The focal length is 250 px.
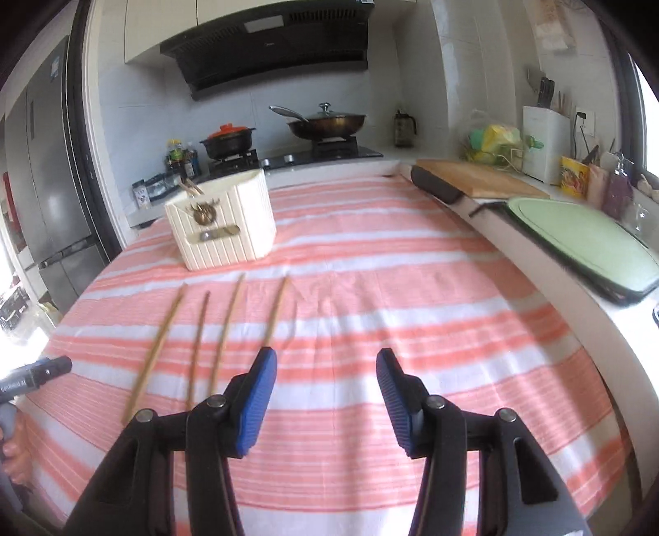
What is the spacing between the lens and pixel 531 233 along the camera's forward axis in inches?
9.27

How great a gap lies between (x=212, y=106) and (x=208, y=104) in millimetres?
34

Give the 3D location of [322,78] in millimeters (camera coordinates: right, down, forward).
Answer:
(-13, -1035, 957)

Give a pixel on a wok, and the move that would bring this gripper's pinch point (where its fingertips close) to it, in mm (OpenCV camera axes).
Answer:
[330,122], offset (16, -627, 653)

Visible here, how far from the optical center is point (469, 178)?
414 millimetres

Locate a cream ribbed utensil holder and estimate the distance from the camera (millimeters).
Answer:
(223, 231), 356 millimeters

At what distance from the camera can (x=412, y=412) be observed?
0.069m

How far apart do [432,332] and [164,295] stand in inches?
14.83

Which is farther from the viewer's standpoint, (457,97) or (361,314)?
(457,97)

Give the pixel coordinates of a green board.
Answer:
[585,243]

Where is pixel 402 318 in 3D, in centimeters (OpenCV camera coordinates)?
(7.9, 3.4, 25.1)

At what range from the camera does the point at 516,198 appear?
12.90 inches

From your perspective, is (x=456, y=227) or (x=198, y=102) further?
(x=198, y=102)

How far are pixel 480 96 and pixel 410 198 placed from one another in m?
0.628

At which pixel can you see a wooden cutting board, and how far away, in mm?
(474,177), 419 mm

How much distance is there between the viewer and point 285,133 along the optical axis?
112.4 centimetres

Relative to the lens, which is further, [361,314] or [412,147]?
[412,147]

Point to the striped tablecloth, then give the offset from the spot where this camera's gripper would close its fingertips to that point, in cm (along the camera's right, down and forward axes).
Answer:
[412,309], offset (9.2, -1.0, 13.0)

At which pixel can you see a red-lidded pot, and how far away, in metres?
[229, 138], 0.836 metres

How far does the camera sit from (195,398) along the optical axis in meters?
0.196

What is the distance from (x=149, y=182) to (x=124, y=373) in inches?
35.68

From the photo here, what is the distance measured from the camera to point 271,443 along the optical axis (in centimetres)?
16.0

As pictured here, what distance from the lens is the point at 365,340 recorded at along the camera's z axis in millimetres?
234
